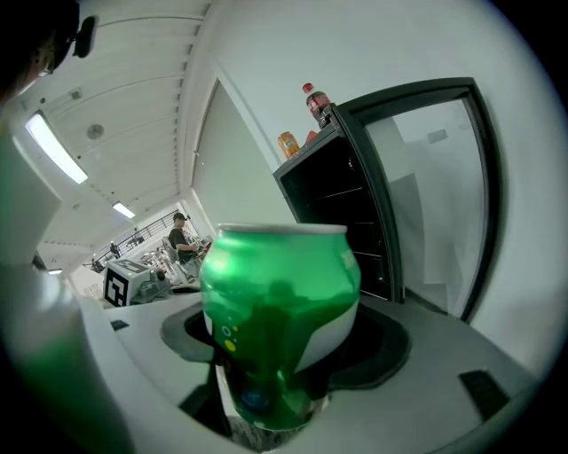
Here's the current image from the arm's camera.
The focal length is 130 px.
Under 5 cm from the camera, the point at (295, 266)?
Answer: No
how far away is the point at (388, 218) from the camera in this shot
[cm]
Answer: 19.9 cm
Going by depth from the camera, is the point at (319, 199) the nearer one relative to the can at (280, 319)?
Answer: No
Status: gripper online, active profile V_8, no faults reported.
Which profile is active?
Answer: V_8
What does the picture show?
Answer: A gripper holds a green can near an open black cabinet in a bright white room.
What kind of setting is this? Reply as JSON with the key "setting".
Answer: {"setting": "large indoor room with white walls and ceiling lights"}
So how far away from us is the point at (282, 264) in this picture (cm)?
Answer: 7.6 cm
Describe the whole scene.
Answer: A green can is held between dark gripper fingers in the foreground of a wide-angle view. To the right, a black cabinet with its door open stands against a white wall, with a bottle and an orange can on top. In the background, a person in a dark cap and dark top is in a bright room with ceiling lights.
